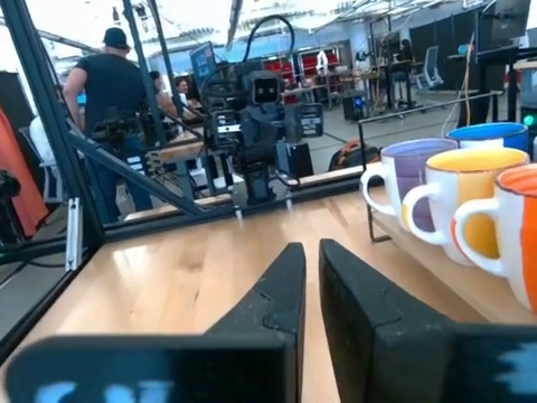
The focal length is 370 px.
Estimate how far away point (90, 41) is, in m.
3.795
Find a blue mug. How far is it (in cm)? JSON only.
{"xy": [512, 138], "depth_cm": 38.9}
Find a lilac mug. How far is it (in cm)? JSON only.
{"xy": [403, 156], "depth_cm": 42.5}
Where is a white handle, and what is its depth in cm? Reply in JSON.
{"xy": [483, 206], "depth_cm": 28.3}
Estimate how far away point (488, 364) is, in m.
0.036
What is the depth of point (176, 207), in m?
0.775
